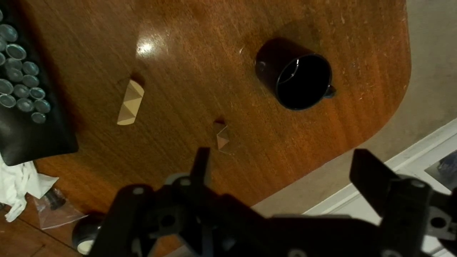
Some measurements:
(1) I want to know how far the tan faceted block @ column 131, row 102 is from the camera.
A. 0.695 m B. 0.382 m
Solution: B
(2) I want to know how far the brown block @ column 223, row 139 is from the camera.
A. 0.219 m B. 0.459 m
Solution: B
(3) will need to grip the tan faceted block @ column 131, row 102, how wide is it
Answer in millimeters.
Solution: 23 mm
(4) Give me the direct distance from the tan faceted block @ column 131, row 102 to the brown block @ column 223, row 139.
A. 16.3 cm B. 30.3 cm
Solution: A
